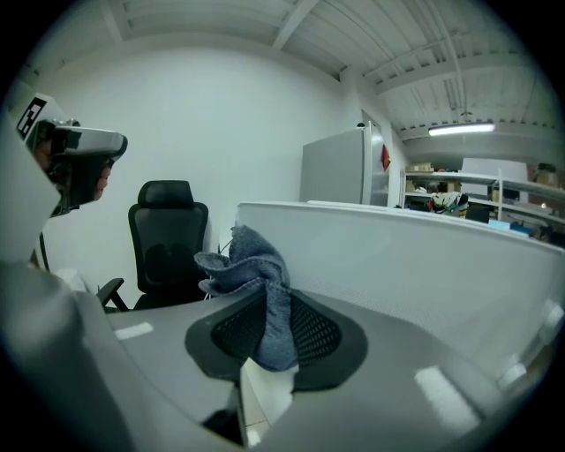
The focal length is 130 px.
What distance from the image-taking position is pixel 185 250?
730 mm

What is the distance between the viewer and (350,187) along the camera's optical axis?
28.17 inches

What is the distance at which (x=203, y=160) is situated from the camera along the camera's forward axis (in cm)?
78.9

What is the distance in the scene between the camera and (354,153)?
66.9cm

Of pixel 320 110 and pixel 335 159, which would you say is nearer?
pixel 335 159

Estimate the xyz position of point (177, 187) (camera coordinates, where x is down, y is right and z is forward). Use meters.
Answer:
(-0.228, -0.651, 0.681)

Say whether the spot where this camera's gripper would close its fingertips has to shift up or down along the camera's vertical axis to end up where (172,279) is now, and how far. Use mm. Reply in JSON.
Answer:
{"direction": "down", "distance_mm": 301}

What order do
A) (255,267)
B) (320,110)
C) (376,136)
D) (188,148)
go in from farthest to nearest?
1. (320,110)
2. (188,148)
3. (376,136)
4. (255,267)

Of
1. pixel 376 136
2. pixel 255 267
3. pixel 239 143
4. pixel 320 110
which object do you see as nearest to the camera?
pixel 255 267

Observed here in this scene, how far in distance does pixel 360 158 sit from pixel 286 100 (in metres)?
0.902

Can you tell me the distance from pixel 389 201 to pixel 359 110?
51.31 inches

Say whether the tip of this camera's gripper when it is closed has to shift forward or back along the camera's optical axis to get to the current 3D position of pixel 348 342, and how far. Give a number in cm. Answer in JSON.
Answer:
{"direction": "back", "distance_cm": 5.9}

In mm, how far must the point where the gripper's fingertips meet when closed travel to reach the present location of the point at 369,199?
728

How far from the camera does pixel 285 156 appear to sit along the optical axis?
41.22 inches

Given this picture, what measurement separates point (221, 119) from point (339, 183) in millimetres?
951

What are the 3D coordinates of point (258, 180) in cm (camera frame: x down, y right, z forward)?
(-33.9, -18.7, 98.8)

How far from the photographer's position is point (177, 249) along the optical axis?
0.703 m

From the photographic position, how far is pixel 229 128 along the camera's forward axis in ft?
2.673

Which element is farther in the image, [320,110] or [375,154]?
[320,110]

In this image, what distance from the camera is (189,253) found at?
2.431 feet

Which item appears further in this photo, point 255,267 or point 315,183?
point 315,183

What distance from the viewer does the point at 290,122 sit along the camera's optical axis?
1002 millimetres

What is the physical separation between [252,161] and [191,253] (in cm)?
78.0

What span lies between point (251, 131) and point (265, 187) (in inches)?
17.82

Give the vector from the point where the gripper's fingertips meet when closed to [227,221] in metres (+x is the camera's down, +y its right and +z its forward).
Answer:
(-0.078, -0.400, 0.835)

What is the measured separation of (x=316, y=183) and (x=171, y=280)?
118.9 cm

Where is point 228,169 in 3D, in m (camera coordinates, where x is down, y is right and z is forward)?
(-0.398, -0.389, 0.876)
